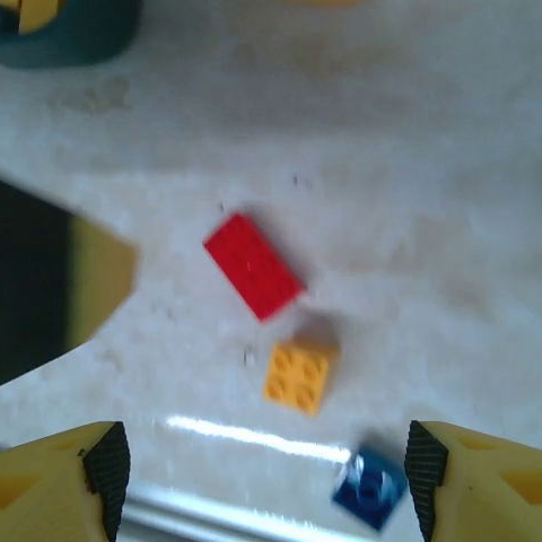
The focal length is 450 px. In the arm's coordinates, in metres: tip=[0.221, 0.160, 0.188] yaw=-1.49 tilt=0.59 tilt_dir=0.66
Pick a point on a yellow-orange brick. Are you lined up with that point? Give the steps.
Yellow-orange brick: pixel (299, 369)
Going straight down, the gripper lands at: (370, 343)
Offset right in the picture ~ -0.033 m
Offset up in the picture ~ -0.010 m
Picture right, in the arm's axes = (cos(yaw), sin(yaw)) = (cos(-1.49), sin(-1.49)) = (0.081, -0.997)
Picture up, in the arm's axes = (-sin(yaw), cos(yaw)) = (0.997, 0.081)
Move = offset right * picture right + offset up * picture up = -0.033 * (0.081, -0.997) + (-0.010) * (0.997, 0.081) = (-0.013, 0.032) m
Target = tip + move = (0.221, 0.160) + (-0.013, 0.032) = (0.208, 0.192) m
Length of the move = sqrt((-0.013)**2 + 0.032**2) = 0.035 m
Lined up (within 0.02 m)? 0.035 >= 0.02, so no
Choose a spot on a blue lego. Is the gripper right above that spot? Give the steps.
Blue lego: pixel (372, 486)
Going straight down, the gripper lands at: (370, 343)
Offset right in the picture ~ 0.002 m
Offset up in the picture ~ -0.075 m
Picture right, in the arm's axes = (cos(yaw), sin(yaw)) = (cos(-1.49), sin(-1.49)) = (0.081, -0.997)
Picture up, in the arm's axes = (-sin(yaw), cos(yaw)) = (0.997, 0.081)
Move = offset right * picture right + offset up * picture up = 0.002 * (0.081, -0.997) + (-0.075) * (0.997, 0.081) = (-0.075, -0.008) m
Target = tip + move = (0.221, 0.160) + (-0.075, -0.008) = (0.146, 0.152) m
Length of the move = sqrt((-0.075)**2 + (-0.008)**2) = 0.075 m
Lined up (within 0.02 m)? 0.075 >= 0.02, so no
